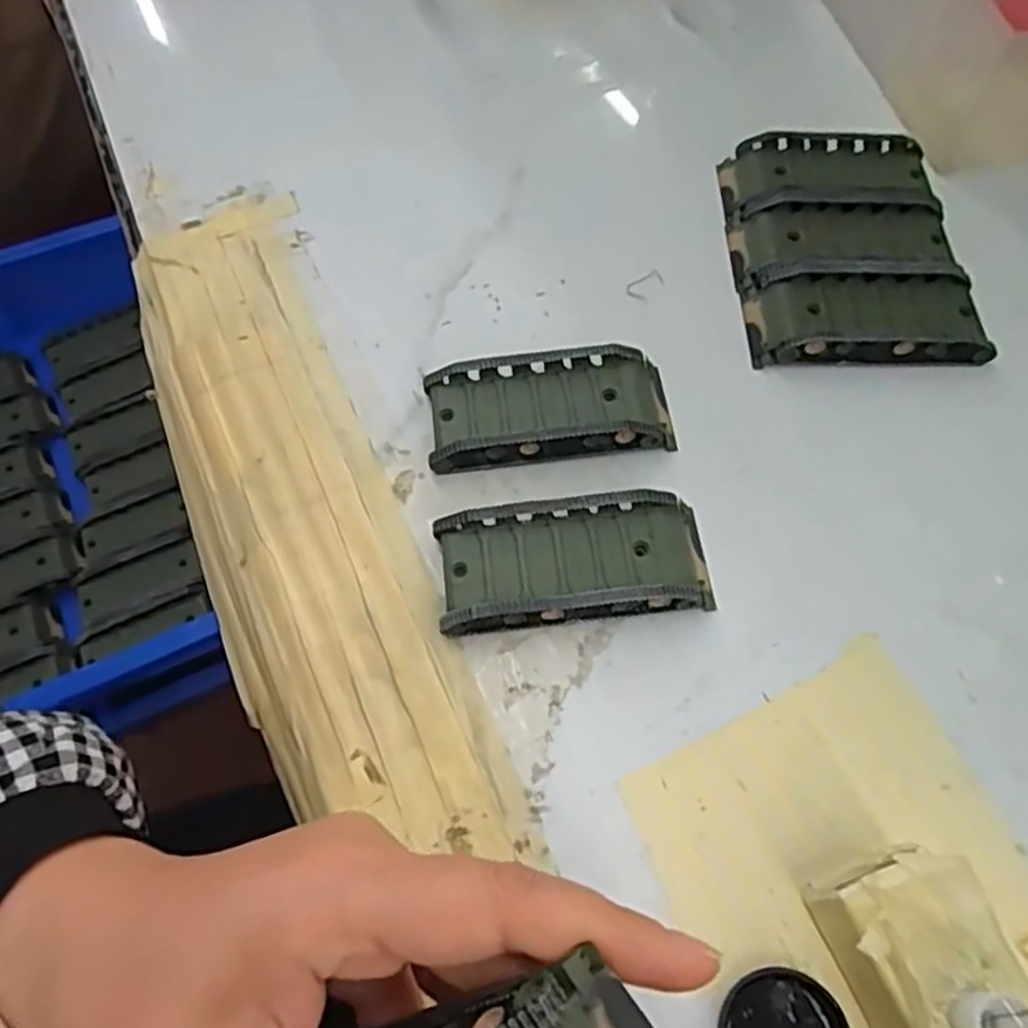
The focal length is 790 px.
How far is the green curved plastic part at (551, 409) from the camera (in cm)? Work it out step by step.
Endpoints: (432, 419), (665, 395)
True size ≈ 9.5 cm
Apparent size = sqrt((665 - 432)^2 + (419 - 395)^2) = 234 px
Distance = focal length * true size / apparent size = 790 * 9.5 / 234 = 32.1 cm
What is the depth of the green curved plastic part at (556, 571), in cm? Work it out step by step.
Endpoints: (443, 573), (702, 546)
True size ≈ 9.5 cm
Apparent size = sqrt((702 - 443)^2 + (573 - 546)^2) = 260 px
Distance = focal length * true size / apparent size = 790 * 9.5 / 260 = 28.9 cm
